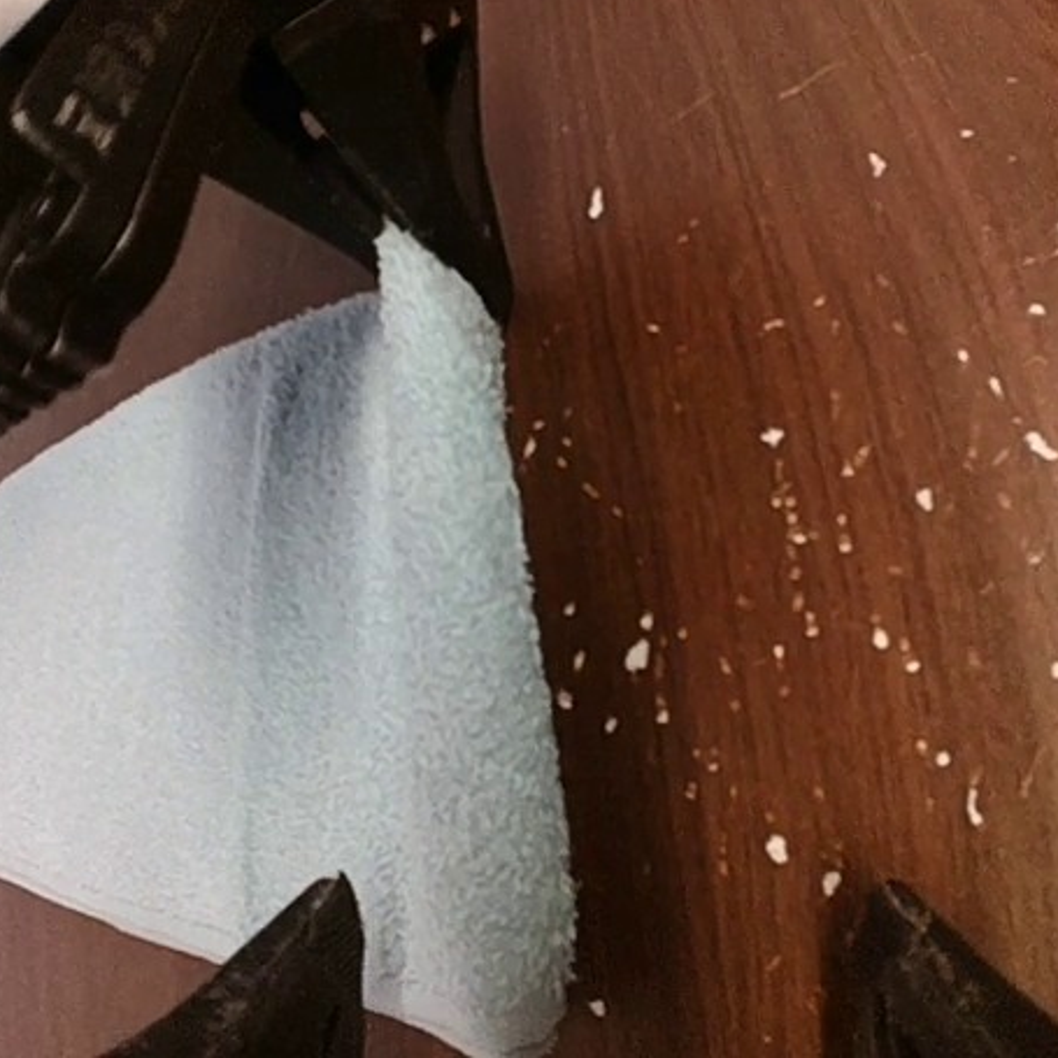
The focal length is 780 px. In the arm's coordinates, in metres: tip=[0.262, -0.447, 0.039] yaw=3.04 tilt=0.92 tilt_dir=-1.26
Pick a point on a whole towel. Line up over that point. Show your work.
Whole towel: at (249, 673)
Where the gripper would land: (682, 911)
Gap right in the picture ≈ -0.102 m
Gap up in the picture ≈ 0.045 m
Picture right, in the arm's axes = (cos(yaw), sin(yaw)) = (cos(3.04), sin(3.04)) = (-0.995, 0.101)
Picture up, in the arm's axes = (-sin(yaw), cos(yaw)) = (-0.101, -0.995)
Move = gap right * picture right + gap up * picture up = -0.102 * (-0.995, 0.101) + 0.045 * (-0.101, -0.995) = (0.097, -0.055) m
New position = tip + move = (0.262, -0.447) + (0.097, -0.055) = (0.359, -0.502) m
Distance to move = sqrt(0.097^2 + (-0.055)^2) = 0.112 m
Lined up already (within 0.02 m)? 0.112 >= 0.02, so no
